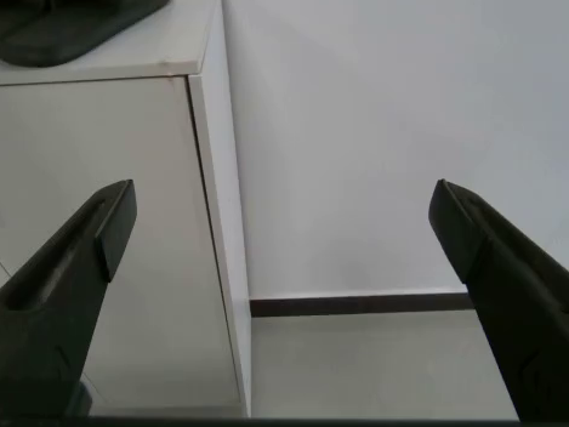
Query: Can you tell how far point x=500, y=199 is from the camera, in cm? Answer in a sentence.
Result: The depth of point x=500, y=199 is 85.1 centimeters.
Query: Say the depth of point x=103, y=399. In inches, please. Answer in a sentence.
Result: Measured from the camera, point x=103, y=399 is 33.5 inches away.
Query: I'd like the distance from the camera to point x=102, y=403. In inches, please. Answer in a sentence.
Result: From where the picture was taken, point x=102, y=403 is about 33.1 inches away.
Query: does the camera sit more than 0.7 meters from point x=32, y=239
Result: No.
